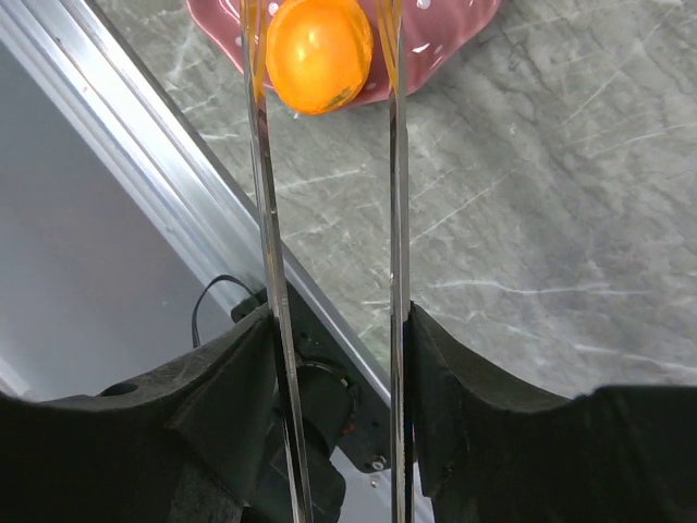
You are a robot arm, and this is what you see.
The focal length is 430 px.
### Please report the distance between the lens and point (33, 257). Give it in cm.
44.6

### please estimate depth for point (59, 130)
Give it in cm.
35.5

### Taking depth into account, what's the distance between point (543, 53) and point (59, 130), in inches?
14.6

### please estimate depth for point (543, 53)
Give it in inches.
8.6

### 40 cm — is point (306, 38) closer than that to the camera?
yep

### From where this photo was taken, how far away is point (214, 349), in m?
0.101

